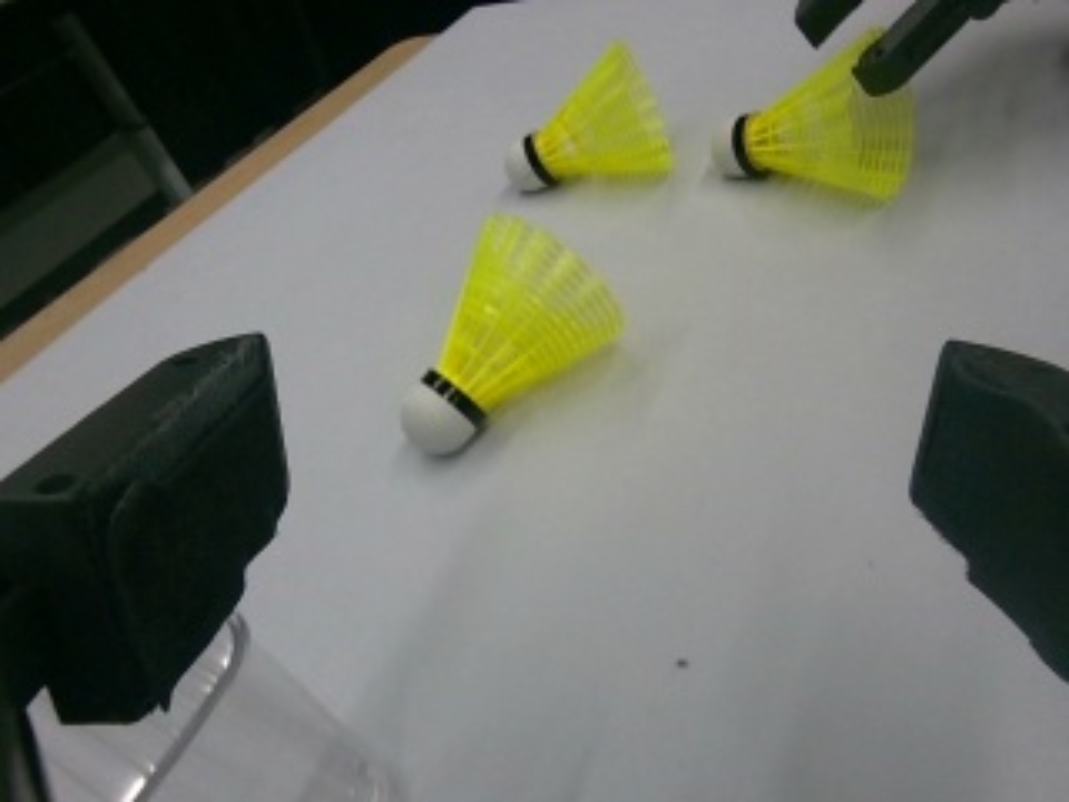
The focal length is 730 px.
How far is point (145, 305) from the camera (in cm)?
40.4
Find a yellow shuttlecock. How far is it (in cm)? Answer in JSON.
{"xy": [830, 138], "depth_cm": 29.9}
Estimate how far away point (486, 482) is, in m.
0.247
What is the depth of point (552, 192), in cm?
38.0
